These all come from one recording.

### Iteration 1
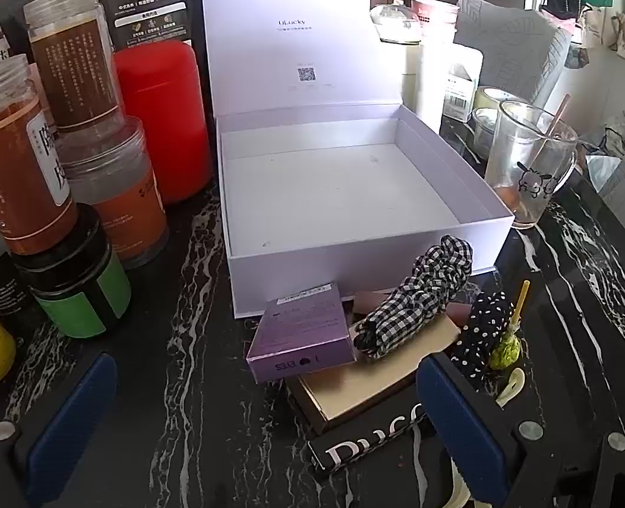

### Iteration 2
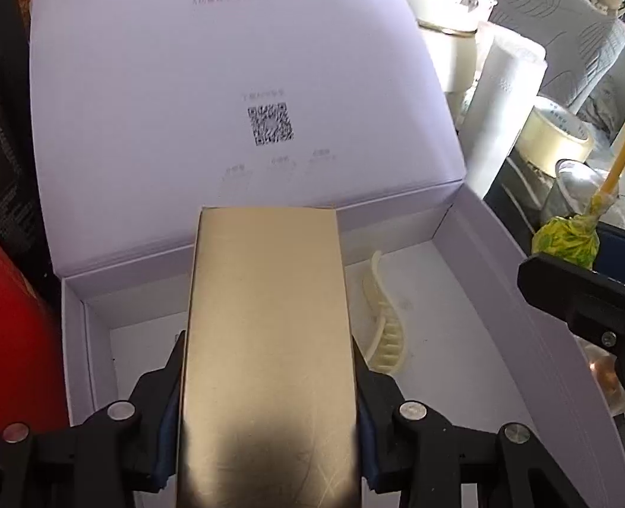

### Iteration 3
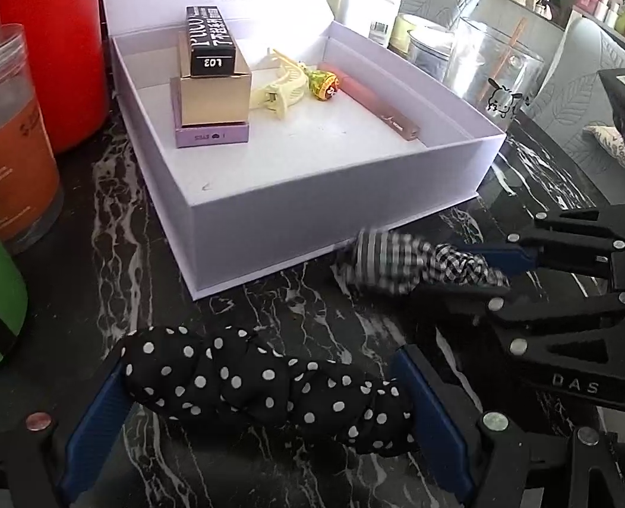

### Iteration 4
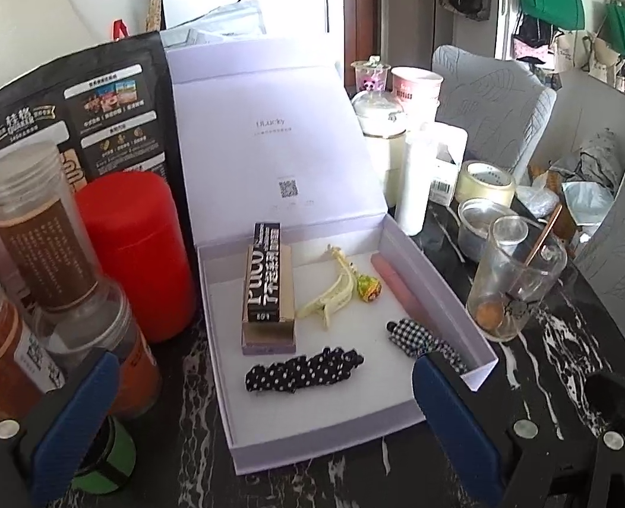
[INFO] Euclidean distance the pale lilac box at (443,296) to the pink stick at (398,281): 6.5 cm
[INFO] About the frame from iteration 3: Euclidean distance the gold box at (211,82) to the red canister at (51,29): 10.7 cm
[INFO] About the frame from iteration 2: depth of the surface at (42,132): 12.4 cm
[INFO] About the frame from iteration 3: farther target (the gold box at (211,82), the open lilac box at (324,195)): The gold box
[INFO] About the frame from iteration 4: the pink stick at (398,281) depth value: 39.2 cm
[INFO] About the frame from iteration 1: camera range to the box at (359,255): 23.8 cm
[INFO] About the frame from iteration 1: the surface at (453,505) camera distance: 15.9 cm
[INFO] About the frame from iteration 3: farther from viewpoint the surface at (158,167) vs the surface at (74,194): The surface at (74,194)
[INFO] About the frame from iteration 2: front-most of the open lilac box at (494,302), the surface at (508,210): The open lilac box at (494,302)
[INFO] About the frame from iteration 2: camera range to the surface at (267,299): 9.7 cm
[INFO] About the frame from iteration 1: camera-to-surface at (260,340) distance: 18.5 cm
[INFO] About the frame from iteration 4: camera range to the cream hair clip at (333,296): 36.9 cm
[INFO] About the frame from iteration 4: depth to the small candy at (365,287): 37.5 cm
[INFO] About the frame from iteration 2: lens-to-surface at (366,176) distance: 17.6 cm
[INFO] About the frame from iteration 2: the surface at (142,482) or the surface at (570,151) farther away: The surface at (570,151)
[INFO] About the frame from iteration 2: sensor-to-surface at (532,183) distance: 30.9 cm
